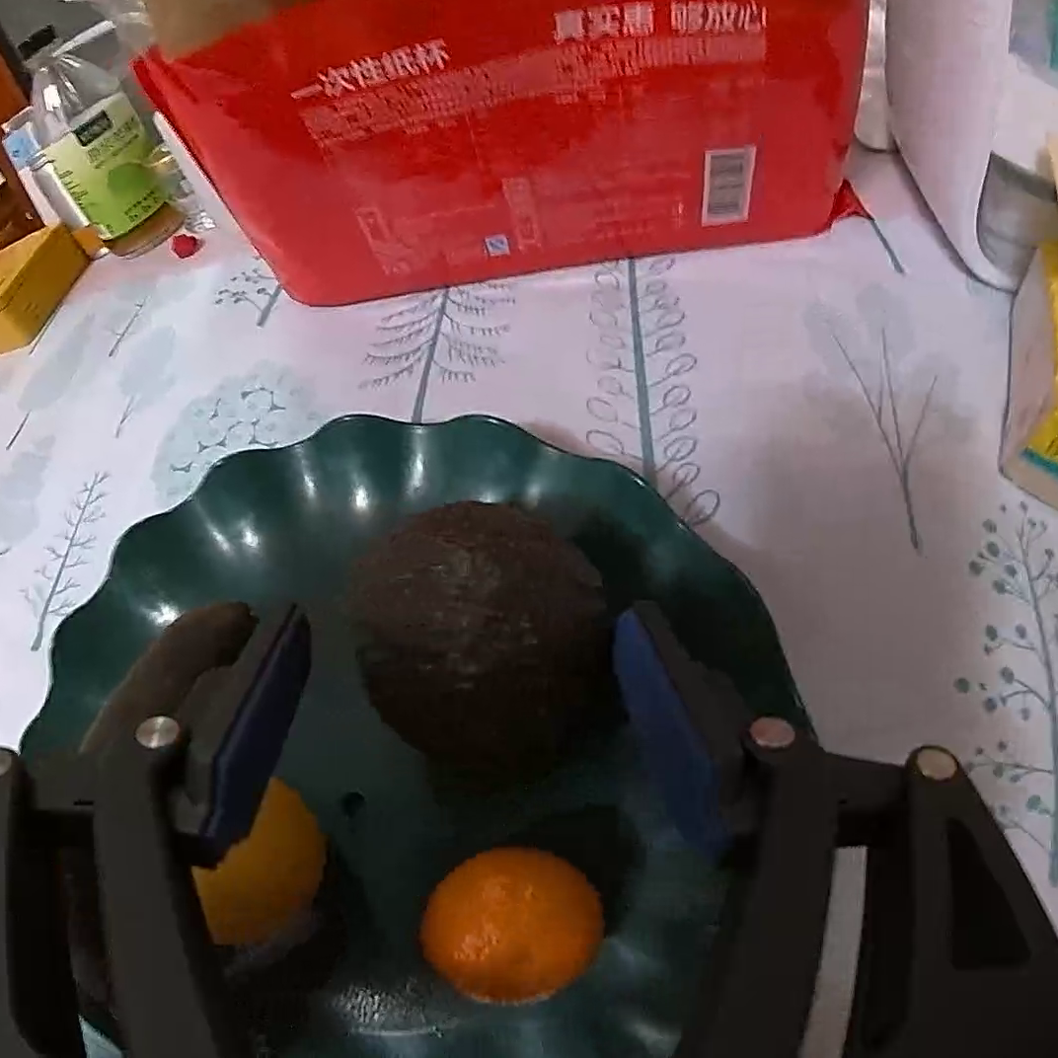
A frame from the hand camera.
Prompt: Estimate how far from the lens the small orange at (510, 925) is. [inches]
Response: Depth: 3.7 inches.

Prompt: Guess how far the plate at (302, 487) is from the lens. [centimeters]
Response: It's 19.6 centimeters away.

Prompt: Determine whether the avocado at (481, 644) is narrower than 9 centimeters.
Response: yes

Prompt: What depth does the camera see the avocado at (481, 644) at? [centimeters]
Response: I'd say 11.3 centimeters.

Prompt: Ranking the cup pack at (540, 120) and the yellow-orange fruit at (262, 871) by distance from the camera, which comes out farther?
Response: My answer is the cup pack.

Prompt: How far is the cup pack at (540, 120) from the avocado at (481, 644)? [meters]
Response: Around 0.173 meters.

